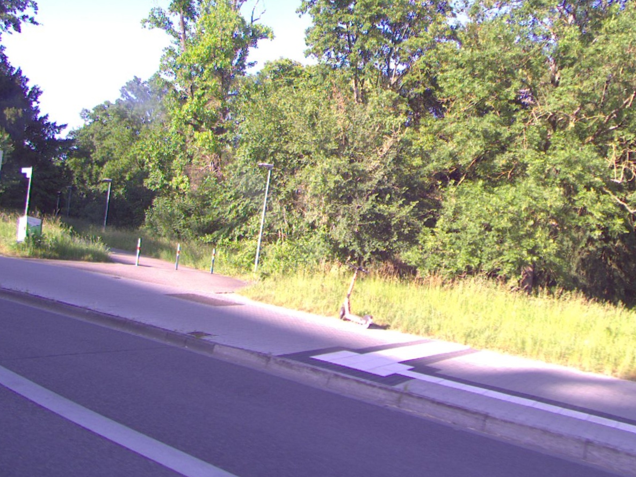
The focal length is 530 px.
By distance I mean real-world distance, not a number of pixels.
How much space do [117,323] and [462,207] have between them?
1330 centimetres

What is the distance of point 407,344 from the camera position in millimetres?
9389

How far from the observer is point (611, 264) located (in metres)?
36.0

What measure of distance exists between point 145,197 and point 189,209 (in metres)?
14.1

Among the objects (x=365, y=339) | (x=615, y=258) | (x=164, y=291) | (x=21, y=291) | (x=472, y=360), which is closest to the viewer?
(x=472, y=360)

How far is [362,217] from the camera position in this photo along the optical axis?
67.4 ft

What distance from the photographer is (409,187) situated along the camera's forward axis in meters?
23.8

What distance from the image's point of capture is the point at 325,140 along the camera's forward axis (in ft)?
71.1

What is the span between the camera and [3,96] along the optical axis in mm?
42477

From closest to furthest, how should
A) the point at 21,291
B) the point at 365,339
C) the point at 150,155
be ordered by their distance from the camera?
the point at 365,339, the point at 21,291, the point at 150,155

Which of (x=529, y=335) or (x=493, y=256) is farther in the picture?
(x=493, y=256)

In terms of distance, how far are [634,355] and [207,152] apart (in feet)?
98.2

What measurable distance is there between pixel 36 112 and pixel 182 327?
137 feet

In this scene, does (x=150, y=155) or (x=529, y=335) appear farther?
(x=150, y=155)

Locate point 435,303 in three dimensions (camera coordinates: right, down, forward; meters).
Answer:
(3.19, 1.68, 14.00)

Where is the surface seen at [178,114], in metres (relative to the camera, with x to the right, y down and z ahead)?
(-8.78, -7.63, 35.51)

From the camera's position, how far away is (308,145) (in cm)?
2116

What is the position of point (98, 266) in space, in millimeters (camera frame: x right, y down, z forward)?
(-7069, 896, 18134)

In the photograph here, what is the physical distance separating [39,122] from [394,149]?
33.9m

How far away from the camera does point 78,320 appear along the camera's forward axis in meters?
9.29

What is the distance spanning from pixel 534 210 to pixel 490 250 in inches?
76.3

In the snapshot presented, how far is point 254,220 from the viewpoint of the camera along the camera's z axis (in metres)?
24.9

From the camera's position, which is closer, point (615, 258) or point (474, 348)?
point (474, 348)
